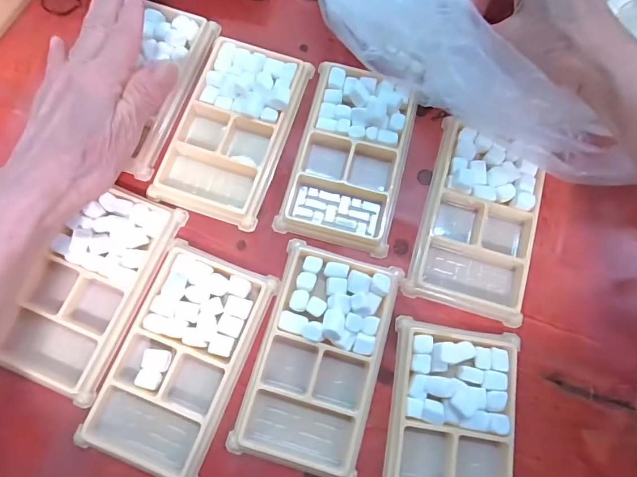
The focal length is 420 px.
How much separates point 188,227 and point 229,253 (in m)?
0.035

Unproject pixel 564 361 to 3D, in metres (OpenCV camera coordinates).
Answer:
(0.161, 0.081, 0.281)

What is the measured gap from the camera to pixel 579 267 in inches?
11.52

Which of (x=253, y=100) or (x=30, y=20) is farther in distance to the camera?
(x=30, y=20)

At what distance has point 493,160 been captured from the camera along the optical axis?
0.986ft

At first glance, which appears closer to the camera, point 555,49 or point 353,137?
point 555,49

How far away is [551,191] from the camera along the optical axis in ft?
1.011

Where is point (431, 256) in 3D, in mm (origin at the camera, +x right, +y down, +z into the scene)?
(78, 12, 293)

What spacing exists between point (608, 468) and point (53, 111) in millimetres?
394

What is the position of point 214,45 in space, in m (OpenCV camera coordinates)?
(-0.079, -0.147, 0.318)

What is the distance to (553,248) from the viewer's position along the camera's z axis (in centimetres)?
29.5

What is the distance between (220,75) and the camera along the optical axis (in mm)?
308

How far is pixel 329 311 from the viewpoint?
26.9 centimetres

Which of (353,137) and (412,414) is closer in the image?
(412,414)

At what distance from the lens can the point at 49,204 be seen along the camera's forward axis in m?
0.220

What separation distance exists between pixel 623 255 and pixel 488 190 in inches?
4.08

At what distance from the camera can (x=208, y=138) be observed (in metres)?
0.314

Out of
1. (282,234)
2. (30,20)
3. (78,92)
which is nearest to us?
(78,92)

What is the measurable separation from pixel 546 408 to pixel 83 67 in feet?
1.158

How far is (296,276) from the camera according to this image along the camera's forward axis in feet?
0.908

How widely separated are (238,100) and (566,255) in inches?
10.07

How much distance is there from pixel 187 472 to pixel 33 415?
10.8 cm

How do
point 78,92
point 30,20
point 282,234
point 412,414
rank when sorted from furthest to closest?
point 30,20, point 282,234, point 412,414, point 78,92
